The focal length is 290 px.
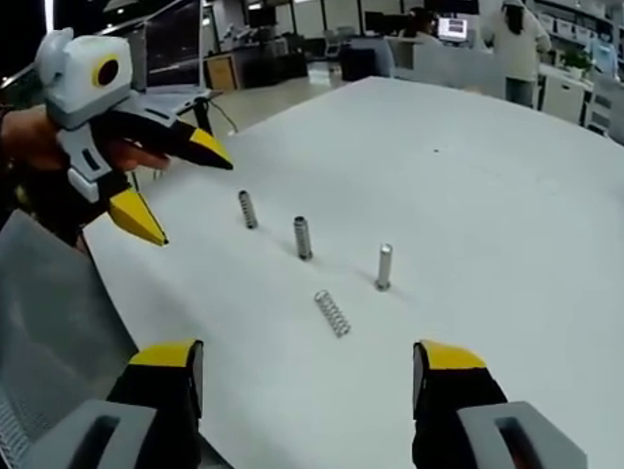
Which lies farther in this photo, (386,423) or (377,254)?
(377,254)

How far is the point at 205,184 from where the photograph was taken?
529 mm

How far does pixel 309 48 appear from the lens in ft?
15.519

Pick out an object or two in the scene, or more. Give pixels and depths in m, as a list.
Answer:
- pins (301, 237): 0.326 m

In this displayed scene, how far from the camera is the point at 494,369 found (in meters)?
0.209

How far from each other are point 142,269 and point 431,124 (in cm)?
69.2

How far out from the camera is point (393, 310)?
281 millimetres

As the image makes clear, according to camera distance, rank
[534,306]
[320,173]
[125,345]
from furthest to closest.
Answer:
[320,173] > [125,345] > [534,306]

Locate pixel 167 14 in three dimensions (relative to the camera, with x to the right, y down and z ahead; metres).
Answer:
(-0.351, -0.538, 0.486)

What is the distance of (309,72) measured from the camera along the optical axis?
185.64 inches

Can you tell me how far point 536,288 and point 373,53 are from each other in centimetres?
463.2

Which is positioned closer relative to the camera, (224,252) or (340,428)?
(340,428)

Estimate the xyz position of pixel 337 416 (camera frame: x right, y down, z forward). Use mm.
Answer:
(23, 153, 207)

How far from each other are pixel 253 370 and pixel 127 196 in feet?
0.618

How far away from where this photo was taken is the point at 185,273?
35.2 cm

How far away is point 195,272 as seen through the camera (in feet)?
1.159

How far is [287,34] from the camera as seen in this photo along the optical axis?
180.66 inches

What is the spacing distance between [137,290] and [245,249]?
16.3cm
